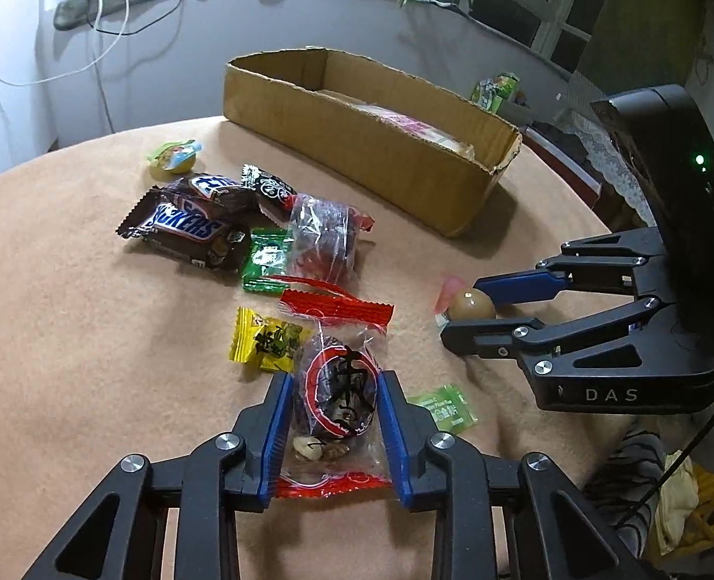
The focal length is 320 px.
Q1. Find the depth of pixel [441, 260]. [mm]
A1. ~212 mm

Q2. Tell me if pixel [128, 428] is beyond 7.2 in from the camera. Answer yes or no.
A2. no

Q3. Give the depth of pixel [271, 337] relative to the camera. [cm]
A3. ~13.3 cm

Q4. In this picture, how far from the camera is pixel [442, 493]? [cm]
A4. ~6.4 cm

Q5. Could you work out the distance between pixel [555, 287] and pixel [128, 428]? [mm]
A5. ~222 mm

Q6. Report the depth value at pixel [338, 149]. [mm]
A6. ~225 mm

